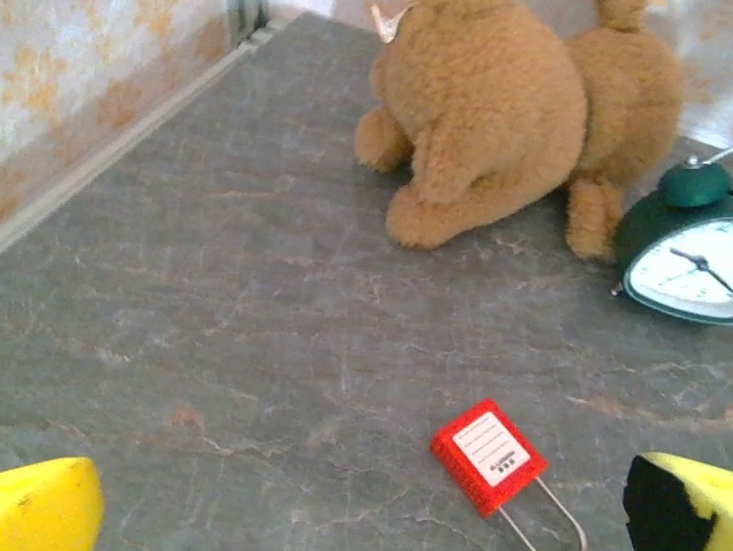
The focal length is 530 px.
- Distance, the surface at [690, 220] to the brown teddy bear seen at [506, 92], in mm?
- 128 millimeters
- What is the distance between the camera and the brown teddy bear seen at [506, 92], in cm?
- 29.3 centimeters
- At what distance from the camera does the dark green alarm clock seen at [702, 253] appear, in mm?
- 320 millimeters
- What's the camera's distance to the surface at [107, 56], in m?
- 0.447 meters
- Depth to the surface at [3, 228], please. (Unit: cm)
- 34.6 centimeters
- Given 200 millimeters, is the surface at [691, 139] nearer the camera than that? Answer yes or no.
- no
